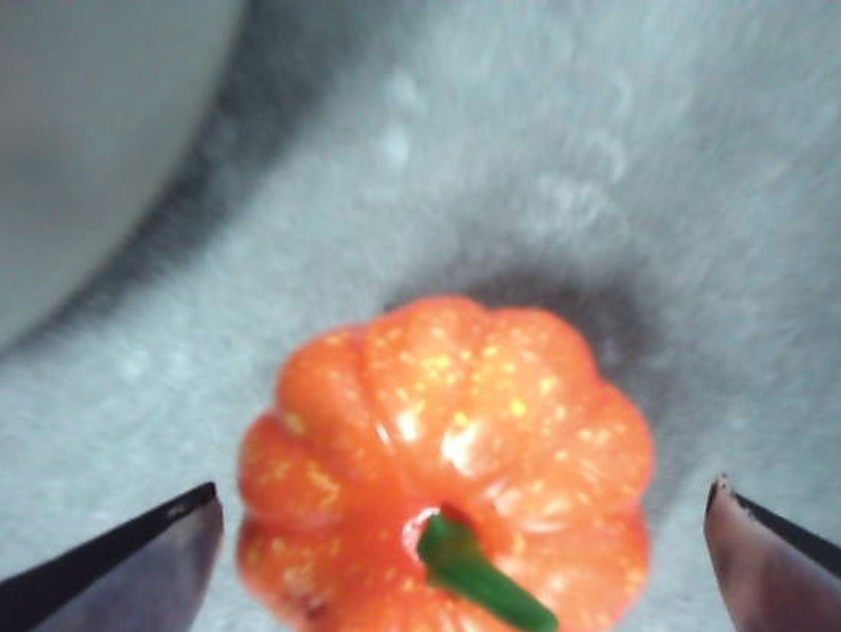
Input: Is the orange pumpkin left or right of the gripper, and by how much in centimeters?
Output: Left by 0.3 centimeters.
Input: Looking through the wrist camera, do I go up or down to face the orange pumpkin head-on?
a: down b: up
Output: b
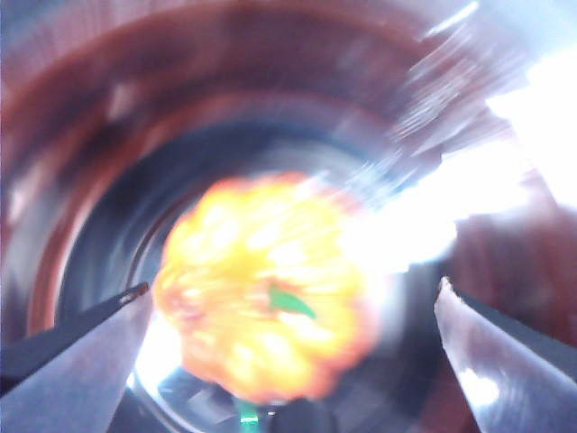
Input: Is the orange pumpkin left or right of the gripper, and by how much in centimeters?
Output: Left by 1.1 centimeters.
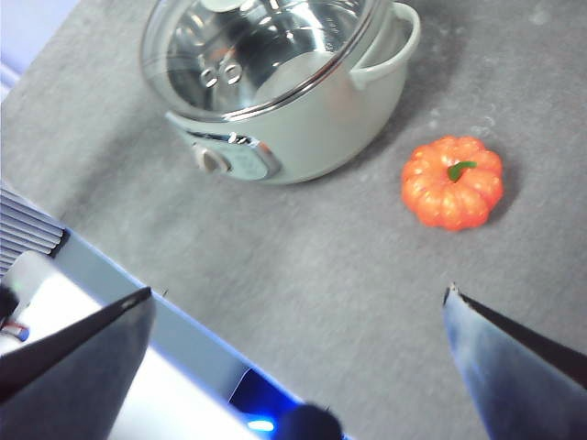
Input: Is the pot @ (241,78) left or right of the gripper, and by how much?
a: left by 6.9 centimeters b: right by 6.9 centimeters
Output: a
